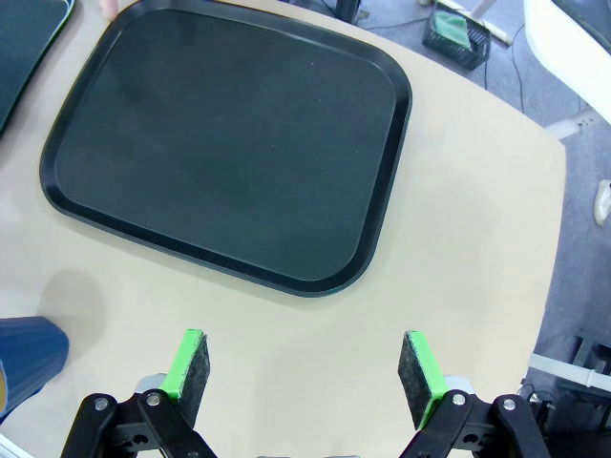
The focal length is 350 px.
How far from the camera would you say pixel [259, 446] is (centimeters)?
29.2

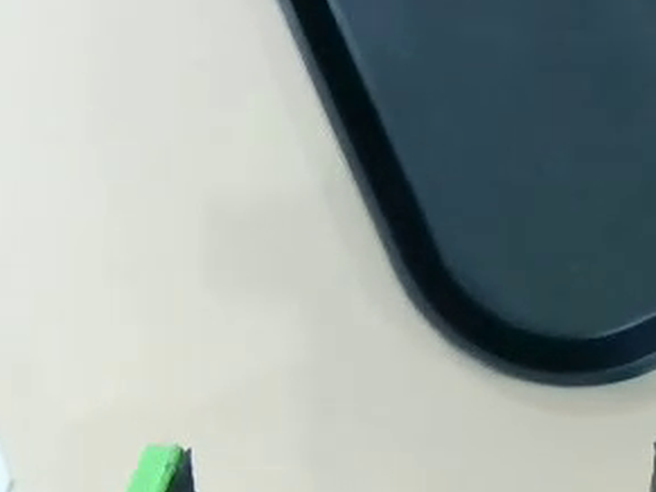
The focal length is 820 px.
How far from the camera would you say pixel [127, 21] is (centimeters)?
31.0

